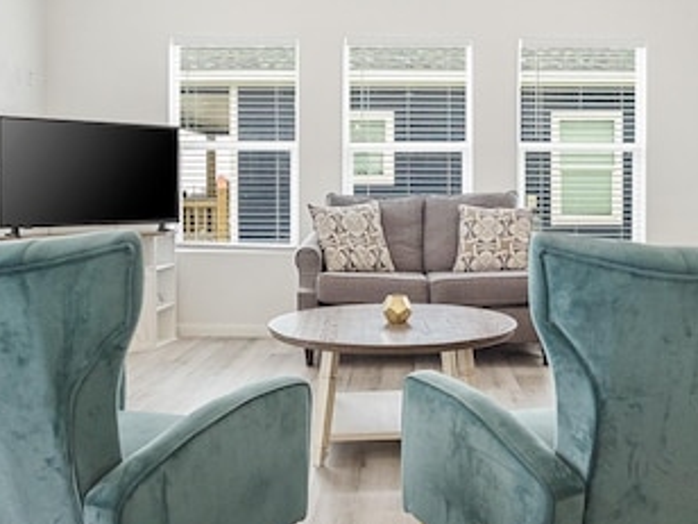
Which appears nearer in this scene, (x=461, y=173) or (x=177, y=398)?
(x=177, y=398)

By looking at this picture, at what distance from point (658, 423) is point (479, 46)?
14.4ft

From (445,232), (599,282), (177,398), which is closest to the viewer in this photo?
(599,282)

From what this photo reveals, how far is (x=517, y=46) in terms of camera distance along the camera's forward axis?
540 cm

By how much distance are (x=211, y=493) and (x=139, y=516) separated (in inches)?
7.6

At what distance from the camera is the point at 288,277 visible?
18.6 feet

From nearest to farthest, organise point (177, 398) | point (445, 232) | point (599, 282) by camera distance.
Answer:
point (599, 282)
point (177, 398)
point (445, 232)

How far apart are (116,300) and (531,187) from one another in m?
4.58

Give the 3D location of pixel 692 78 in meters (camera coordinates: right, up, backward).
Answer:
(2.48, 1.33, -5.32)

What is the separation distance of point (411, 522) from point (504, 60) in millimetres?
3832

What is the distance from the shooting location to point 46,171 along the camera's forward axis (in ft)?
15.8

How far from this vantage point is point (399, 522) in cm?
246

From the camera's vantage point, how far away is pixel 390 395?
350 centimetres

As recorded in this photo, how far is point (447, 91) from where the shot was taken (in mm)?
5594

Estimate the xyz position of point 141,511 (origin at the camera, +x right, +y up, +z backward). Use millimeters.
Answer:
(-369, -447, -1490)

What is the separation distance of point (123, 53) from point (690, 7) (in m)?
4.09

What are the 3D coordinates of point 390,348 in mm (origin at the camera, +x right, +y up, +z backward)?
(149, -287, -2653)

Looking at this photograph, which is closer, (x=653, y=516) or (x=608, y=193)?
(x=653, y=516)

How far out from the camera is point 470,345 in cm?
273

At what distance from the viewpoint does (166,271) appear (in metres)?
5.55

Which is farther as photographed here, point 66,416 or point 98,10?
point 98,10

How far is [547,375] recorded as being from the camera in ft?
13.9

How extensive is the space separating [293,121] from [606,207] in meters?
2.41
